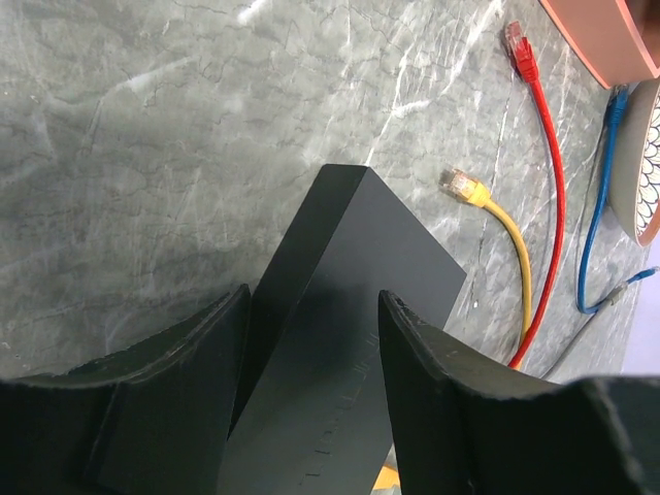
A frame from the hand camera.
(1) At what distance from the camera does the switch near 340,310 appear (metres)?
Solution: It's about 0.15 m away.
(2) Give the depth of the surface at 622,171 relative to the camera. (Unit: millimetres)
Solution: About 385 mm from the camera.
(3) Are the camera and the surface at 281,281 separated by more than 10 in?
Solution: No
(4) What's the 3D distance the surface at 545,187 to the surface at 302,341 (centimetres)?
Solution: ~27 cm
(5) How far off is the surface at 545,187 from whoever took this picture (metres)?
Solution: The surface at 545,187 sits about 0.33 m away.
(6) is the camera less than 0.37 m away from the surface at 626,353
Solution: No
